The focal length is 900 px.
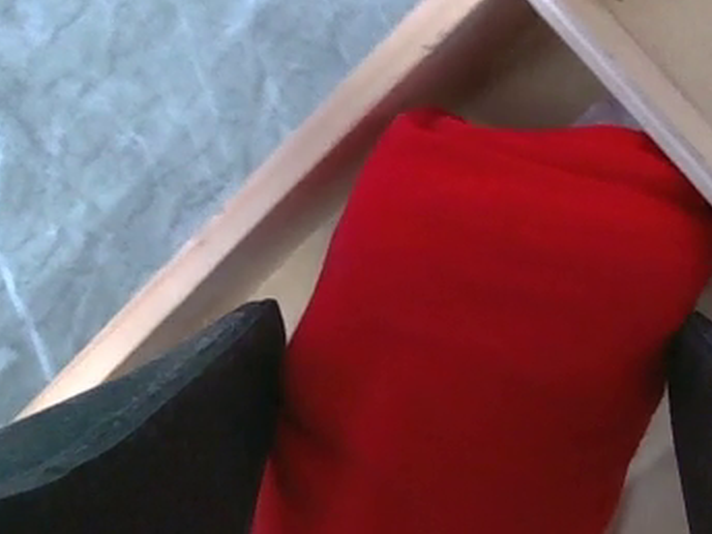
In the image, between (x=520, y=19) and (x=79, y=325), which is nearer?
(x=520, y=19)

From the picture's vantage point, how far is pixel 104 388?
4.36 inches

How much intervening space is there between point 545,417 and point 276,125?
3.71 inches

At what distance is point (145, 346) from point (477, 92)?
0.076 metres

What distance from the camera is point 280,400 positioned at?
0.146 m

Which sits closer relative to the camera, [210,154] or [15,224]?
[210,154]

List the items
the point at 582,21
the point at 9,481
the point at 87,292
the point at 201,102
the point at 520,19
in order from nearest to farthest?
the point at 9,481 < the point at 582,21 < the point at 520,19 < the point at 201,102 < the point at 87,292

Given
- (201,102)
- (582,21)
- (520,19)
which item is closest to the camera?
(582,21)

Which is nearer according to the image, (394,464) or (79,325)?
(394,464)

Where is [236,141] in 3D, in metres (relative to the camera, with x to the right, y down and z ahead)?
(-0.024, -0.027, 0.197)

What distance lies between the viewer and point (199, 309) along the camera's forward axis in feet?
0.537

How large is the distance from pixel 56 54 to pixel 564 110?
11.4cm

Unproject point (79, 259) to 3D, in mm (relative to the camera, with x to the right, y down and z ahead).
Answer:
(-62, -2, 219)

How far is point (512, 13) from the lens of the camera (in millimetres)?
142

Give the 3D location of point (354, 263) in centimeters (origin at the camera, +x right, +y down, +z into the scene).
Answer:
(0.0, -0.1, 12.8)

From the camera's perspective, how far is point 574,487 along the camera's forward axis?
130 millimetres

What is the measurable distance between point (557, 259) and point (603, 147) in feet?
0.057

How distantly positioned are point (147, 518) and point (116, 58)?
0.129 m

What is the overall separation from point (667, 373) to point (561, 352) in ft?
0.068

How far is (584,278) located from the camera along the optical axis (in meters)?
0.122

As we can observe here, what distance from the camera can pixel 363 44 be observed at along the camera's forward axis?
181 mm

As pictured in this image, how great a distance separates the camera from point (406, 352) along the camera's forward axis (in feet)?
0.416

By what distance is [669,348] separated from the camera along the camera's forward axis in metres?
0.129
